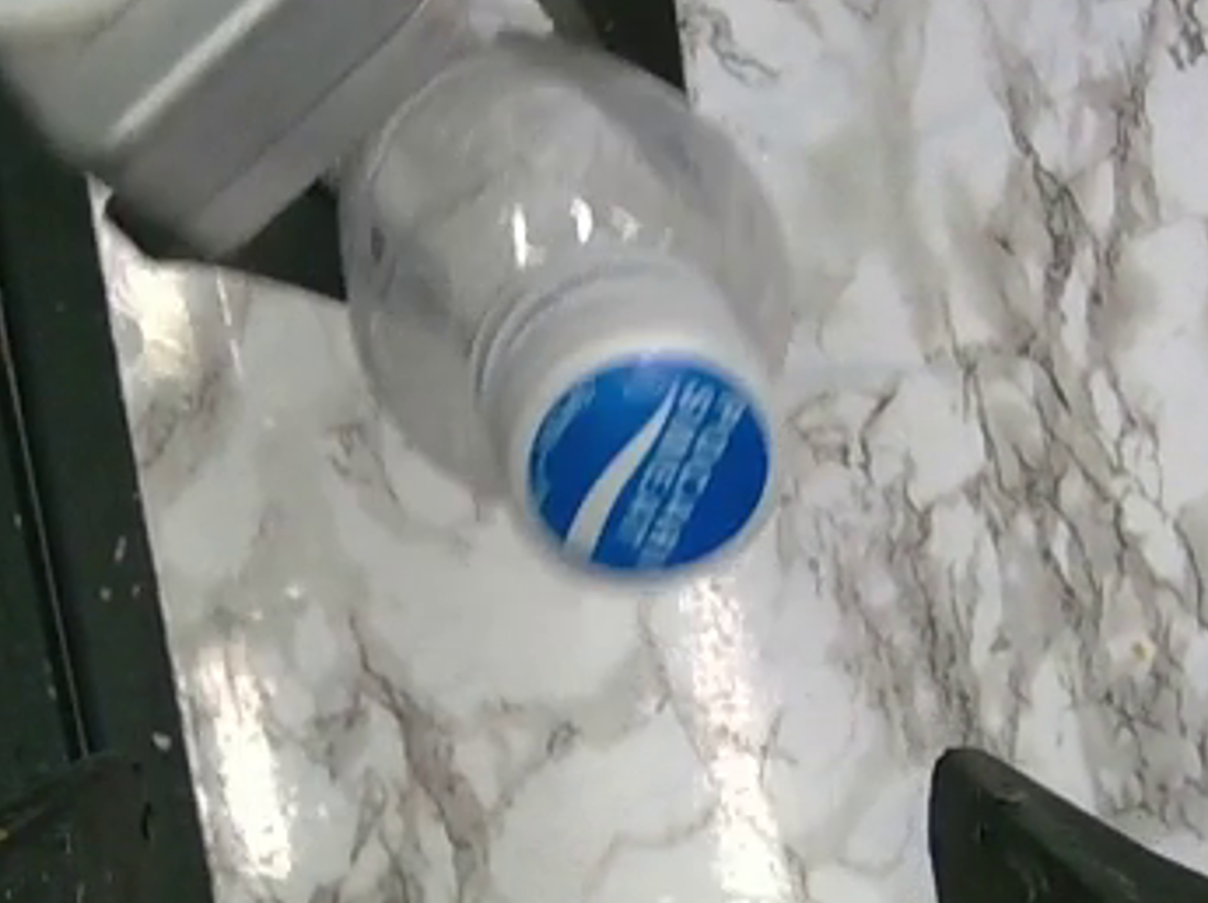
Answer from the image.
Measure the width of the bottle cap located at (x=625, y=397) from the image. I need it in mm.
=> 27mm
